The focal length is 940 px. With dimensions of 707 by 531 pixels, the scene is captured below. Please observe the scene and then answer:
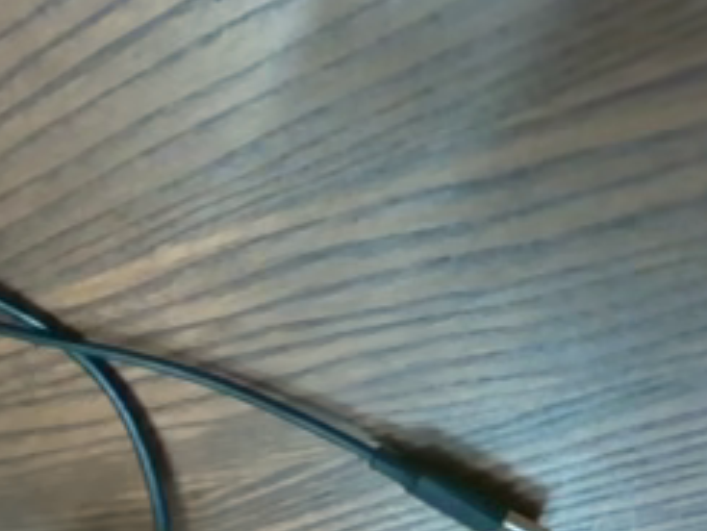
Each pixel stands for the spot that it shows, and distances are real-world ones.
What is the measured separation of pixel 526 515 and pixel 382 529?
1.61 inches

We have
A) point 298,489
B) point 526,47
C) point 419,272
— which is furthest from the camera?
point 298,489

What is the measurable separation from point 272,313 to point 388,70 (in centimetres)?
7.1

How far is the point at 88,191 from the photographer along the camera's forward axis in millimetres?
244

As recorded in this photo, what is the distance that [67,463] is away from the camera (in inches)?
11.07

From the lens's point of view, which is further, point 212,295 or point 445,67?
point 212,295

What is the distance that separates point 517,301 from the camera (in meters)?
0.235

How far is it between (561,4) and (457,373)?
0.309 feet

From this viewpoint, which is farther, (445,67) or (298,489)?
(298,489)

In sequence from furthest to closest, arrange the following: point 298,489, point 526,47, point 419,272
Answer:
point 298,489 → point 419,272 → point 526,47

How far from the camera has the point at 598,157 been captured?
218 millimetres

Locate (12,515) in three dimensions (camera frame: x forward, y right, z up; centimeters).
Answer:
(29.4, -11.1, -8.1)

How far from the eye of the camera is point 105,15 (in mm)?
225

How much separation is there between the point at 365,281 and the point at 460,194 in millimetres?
33

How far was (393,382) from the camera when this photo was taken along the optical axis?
0.250 meters

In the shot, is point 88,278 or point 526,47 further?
point 88,278

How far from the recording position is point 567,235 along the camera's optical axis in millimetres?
226

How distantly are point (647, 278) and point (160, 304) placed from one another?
0.124 m

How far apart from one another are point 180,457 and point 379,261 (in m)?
0.089

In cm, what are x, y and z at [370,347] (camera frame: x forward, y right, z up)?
(24.7, 0.4, -2.2)

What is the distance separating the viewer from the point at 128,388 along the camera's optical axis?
10.49 inches

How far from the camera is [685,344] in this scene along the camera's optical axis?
0.759 feet

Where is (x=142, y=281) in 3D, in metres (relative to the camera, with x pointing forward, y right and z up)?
(0.251, -0.058, -0.004)
